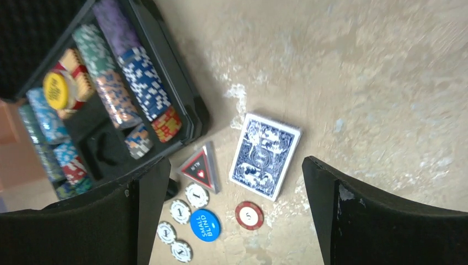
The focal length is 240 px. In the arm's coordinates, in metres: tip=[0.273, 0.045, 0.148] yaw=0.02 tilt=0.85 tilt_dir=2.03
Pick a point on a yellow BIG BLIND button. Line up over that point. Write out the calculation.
Yellow BIG BLIND button: at (56, 85)
Going straight down, the gripper lands at: (287, 134)
Gap right in the image ~ -0.304 m
Gap up in the image ~ 0.057 m
Image right, in the arm's axes = (cos(yaw), sin(yaw)) = (cos(0.02), sin(0.02)) = (1.000, 0.020)
Image up, in the arm's axes = (-sin(yaw), cos(yaw)) = (-0.020, 1.000)
Move = gap right * image right + gap up * image up = -0.304 * (1.000, 0.020) + 0.057 * (-0.020, 1.000) = (-0.305, 0.051) m
Goal = tip + move = (0.273, 0.045) + (-0.305, 0.051) = (-0.032, 0.096) m
Length of the move = sqrt((-0.305)**2 + 0.051**2) = 0.309 m
Already lined up (within 0.02 m)? 0.309 >= 0.02, so no
